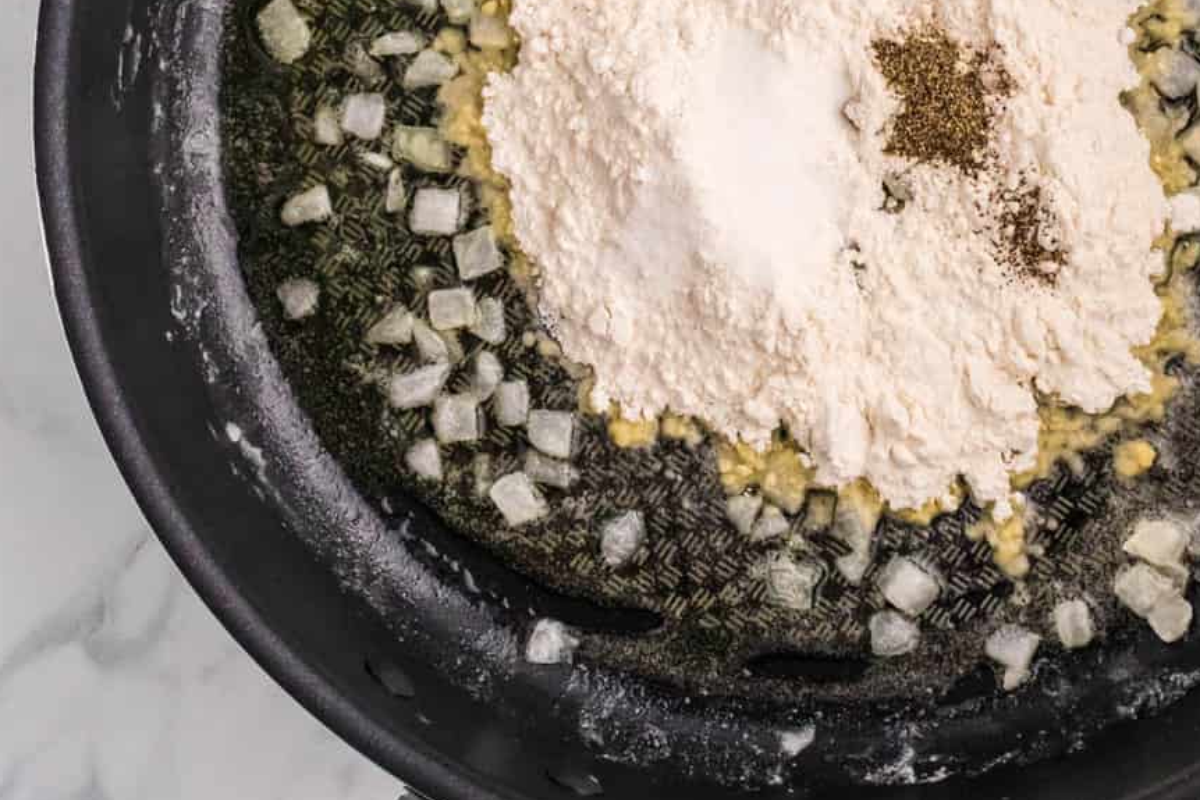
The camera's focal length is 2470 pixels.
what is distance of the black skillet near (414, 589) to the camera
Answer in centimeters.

In this image, the depth of the black skillet near (414, 589) is roughly 54 centimeters.

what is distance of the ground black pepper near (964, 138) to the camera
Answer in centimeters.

In this image, the depth of the ground black pepper near (964, 138) is roughly 50 centimeters.

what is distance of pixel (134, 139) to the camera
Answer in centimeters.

In this image, the depth of pixel (134, 139) is roughly 53 centimeters.

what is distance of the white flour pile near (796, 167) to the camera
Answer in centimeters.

In this image, the depth of the white flour pile near (796, 167) is roughly 50 centimeters.

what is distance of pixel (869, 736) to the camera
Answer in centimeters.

In this image, the depth of pixel (869, 736) is roughly 54 centimeters.

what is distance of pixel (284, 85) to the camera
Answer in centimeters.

In this image, the depth of pixel (284, 85) is roughly 54 centimeters.

